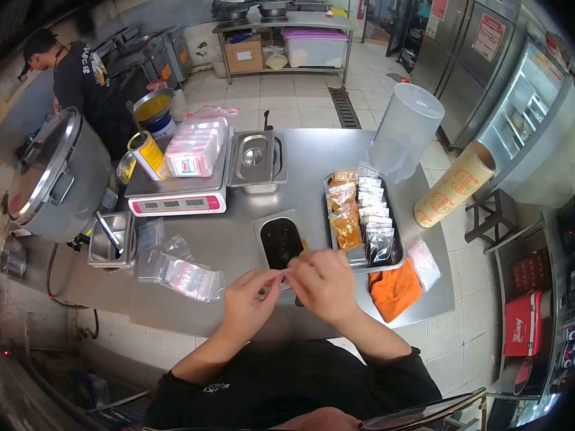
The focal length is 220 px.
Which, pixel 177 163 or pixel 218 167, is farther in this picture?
pixel 218 167

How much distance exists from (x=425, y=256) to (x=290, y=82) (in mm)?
2404

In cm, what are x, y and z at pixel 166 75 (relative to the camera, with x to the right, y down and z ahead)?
(-135.2, -160.6, 185.2)

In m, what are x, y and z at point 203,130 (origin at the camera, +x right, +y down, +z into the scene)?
(-0.237, -0.243, 0.563)

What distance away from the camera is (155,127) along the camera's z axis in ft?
5.47

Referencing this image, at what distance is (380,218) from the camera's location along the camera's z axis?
0.57 meters

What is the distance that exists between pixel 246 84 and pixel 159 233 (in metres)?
2.35

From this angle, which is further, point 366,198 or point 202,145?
point 366,198

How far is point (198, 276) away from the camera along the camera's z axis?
0.53 meters

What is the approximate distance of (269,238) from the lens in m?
0.56

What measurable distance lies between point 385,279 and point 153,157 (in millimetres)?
695

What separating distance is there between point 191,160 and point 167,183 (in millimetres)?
121

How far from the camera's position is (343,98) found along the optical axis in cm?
216.2

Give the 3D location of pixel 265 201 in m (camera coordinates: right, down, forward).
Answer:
(-0.067, -0.044, 0.674)

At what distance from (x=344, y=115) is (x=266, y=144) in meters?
1.76

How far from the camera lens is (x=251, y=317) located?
0.28 m

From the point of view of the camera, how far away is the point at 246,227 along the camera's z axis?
0.62 metres

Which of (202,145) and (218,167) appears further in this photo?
(218,167)

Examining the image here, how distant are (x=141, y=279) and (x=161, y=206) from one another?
22.6 centimetres

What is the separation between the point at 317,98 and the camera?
7.012ft

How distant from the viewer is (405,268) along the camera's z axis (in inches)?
21.02
